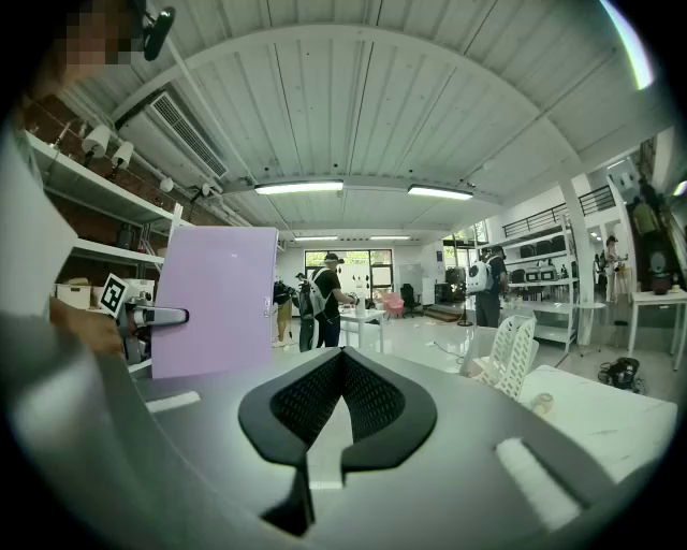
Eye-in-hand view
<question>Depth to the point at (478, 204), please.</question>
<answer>2.94 meters</answer>
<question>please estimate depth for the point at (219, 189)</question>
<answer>2.03 meters</answer>
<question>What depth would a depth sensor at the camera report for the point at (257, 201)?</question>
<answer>2.95 meters</answer>
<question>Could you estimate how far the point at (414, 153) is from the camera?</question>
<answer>1.82 meters</answer>
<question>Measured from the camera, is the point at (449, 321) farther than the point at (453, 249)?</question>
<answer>no</answer>
